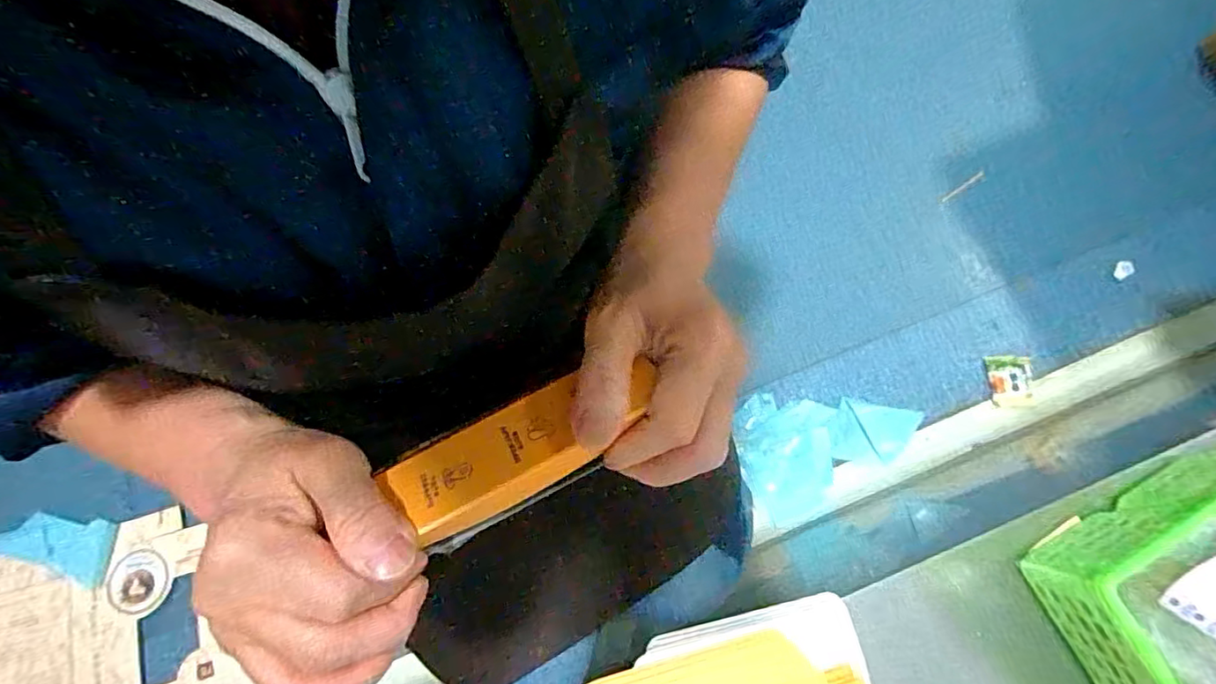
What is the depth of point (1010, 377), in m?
0.844
